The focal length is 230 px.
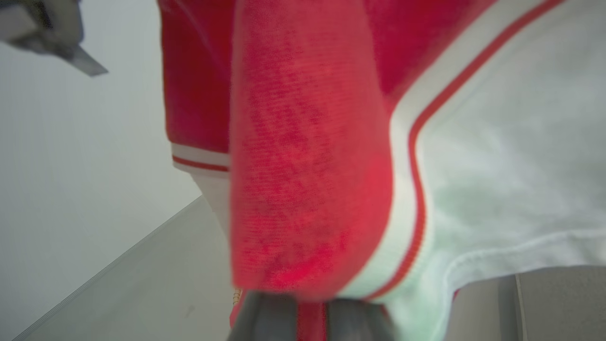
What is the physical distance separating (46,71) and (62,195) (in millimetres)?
254

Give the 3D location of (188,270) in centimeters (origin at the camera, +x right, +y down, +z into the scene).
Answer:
(-32.0, 28.6, 64.6)

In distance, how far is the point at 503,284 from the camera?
530 millimetres

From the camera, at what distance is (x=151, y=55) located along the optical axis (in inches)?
22.08

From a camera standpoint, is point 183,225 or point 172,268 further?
point 183,225

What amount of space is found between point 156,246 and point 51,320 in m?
0.279

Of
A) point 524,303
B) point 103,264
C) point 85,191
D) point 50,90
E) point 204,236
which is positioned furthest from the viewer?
point 204,236

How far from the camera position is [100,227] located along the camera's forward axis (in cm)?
55.3

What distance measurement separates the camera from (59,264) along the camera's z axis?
1.628 ft

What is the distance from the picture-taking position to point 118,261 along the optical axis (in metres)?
0.652

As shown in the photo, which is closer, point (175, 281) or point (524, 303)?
point (524, 303)

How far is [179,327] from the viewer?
51.8 cm

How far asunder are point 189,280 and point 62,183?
37.0 cm

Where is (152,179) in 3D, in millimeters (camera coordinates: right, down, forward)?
(-415, 28, 636)

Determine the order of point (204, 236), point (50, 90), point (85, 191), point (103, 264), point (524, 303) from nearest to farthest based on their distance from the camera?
point (524, 303) < point (50, 90) < point (85, 191) < point (103, 264) < point (204, 236)

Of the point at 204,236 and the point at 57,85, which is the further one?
the point at 204,236

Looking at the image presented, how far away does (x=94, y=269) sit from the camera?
56.4 centimetres

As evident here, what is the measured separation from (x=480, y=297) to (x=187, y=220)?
2.873 ft

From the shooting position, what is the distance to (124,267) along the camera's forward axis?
0.652 meters

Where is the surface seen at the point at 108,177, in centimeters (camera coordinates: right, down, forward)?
(-46.6, 2.0, 54.6)

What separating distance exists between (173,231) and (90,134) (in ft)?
1.302

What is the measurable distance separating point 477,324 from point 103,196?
2.923 ft

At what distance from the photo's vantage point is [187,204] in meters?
0.751
